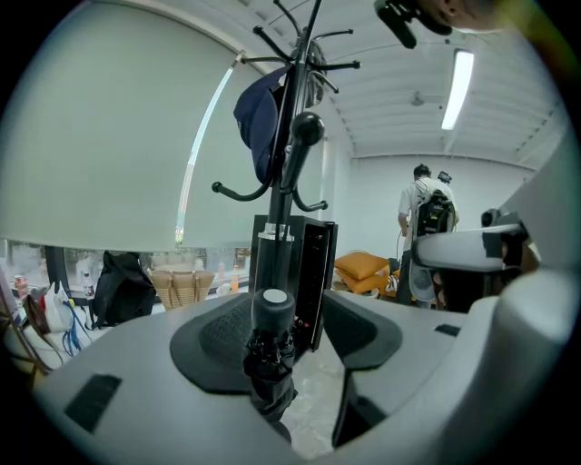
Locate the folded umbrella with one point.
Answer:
(270,354)

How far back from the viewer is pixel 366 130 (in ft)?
6.26

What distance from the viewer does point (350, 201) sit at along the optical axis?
2610 millimetres

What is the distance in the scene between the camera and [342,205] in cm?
226.1

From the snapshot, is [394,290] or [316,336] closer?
[316,336]

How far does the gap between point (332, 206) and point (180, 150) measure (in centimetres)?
183.8

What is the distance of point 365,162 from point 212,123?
9.181ft

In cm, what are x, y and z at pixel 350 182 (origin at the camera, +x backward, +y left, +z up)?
(-262.0, -128.4, 96.5)

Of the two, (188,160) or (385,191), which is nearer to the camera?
(188,160)

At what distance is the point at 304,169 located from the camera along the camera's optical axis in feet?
5.32

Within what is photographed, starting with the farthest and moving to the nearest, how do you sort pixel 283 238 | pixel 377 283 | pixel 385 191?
pixel 385 191 > pixel 377 283 > pixel 283 238

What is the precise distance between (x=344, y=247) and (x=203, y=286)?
8.000 feet

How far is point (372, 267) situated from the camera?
43.36 inches

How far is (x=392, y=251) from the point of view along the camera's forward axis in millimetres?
2081

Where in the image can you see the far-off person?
(418,201)

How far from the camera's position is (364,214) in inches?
95.70

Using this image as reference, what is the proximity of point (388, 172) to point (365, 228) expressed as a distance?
1197mm

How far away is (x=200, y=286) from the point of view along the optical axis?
0.66m

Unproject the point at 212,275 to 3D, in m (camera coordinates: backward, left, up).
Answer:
(-0.767, 0.476, -0.296)
